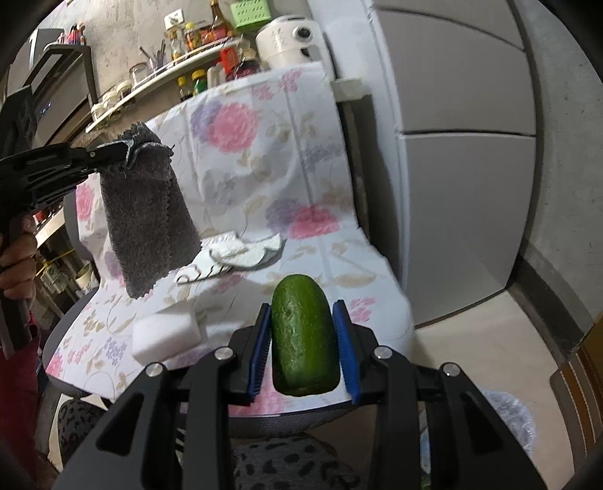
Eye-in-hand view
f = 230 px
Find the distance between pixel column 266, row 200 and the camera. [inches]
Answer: Roughly 17.9 inches
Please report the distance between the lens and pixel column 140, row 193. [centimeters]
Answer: Roughly 19.1 centimeters
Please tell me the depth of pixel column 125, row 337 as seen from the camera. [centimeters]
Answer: Roughly 28.5 centimeters
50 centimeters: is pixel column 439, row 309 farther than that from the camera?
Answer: Yes
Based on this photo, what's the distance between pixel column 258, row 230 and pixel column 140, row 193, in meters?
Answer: Roughly 0.307 meters
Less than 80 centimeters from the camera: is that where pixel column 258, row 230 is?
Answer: Yes
